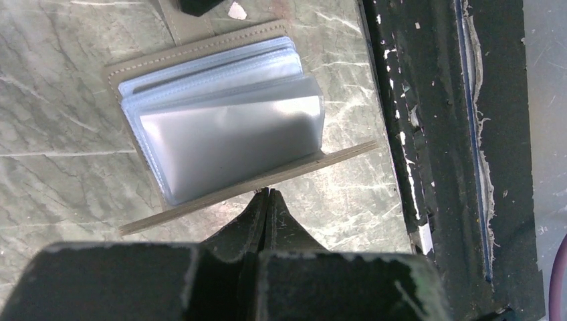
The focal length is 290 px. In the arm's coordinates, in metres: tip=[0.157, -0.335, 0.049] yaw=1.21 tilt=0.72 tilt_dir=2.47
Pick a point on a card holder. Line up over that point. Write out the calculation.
Card holder: pixel (156, 78)
Spot straight below the gripper: (257, 176)
Error right in the picture ≈ -0.055 m
Error up in the picture ≈ 0.059 m
Picture right, in the arm's axes = (cos(yaw), sin(yaw)) = (cos(1.21), sin(1.21)) = (0.353, 0.936)
Picture up, in the arm's axes = (-sin(yaw), cos(yaw)) = (-0.936, 0.353)
Move = error right × picture right + error up × picture up = -0.055 × (0.353, 0.936) + 0.059 × (-0.936, 0.353) = (-0.075, -0.031) m
New position = tip + move = (0.157, -0.335) + (-0.075, -0.031) = (0.082, -0.366) m
Distance to move = √((-0.075)² + (-0.031)²) = 0.081 m
Lined up to begin with (within 0.02 m)? 0.081 ≥ 0.02, so no
